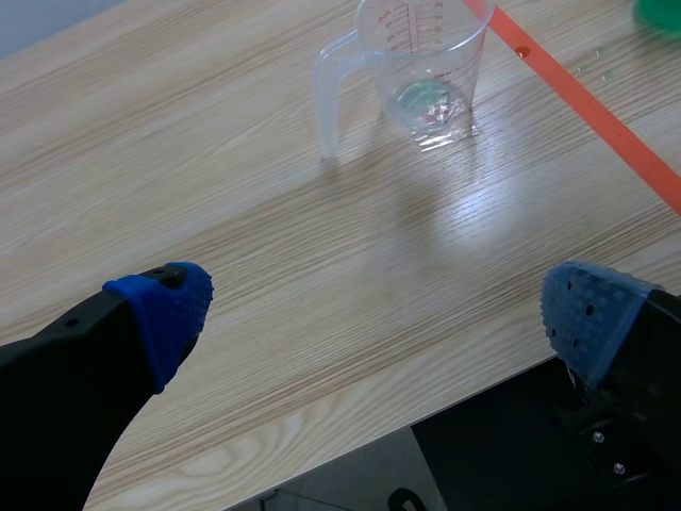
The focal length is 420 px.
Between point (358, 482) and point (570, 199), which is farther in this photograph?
point (358, 482)

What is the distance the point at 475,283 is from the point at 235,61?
0.326m

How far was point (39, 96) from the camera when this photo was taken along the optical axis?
1.525 feet

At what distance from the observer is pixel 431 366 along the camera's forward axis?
10.22 inches

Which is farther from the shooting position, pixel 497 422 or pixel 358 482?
pixel 358 482

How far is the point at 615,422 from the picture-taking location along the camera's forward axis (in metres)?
0.405

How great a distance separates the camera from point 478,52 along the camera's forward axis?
0.273 m

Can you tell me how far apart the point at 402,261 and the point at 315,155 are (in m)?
0.122

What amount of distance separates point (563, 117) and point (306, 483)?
86.8 centimetres

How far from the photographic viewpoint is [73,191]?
0.391 meters

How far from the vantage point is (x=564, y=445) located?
41.5 centimetres

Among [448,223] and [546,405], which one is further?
[546,405]

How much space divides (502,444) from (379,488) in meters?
0.531

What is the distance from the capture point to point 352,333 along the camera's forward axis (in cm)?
27.9

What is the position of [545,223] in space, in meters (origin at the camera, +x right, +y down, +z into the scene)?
(0.136, -0.028, 0.282)

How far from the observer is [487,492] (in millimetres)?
417

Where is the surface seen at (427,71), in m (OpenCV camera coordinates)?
(0.054, -0.125, 0.271)
